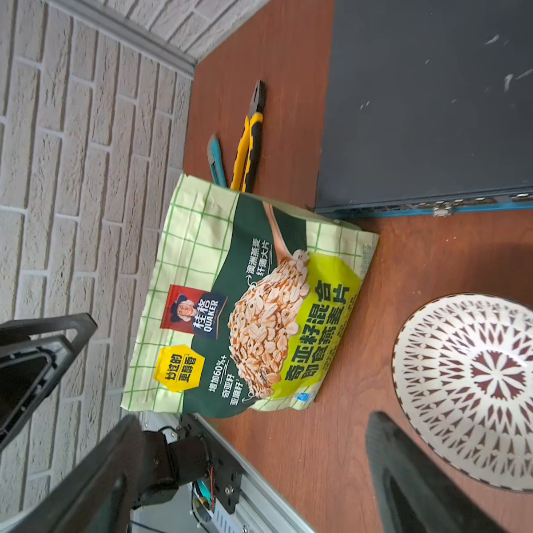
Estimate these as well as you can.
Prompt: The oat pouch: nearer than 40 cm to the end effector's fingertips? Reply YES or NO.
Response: YES

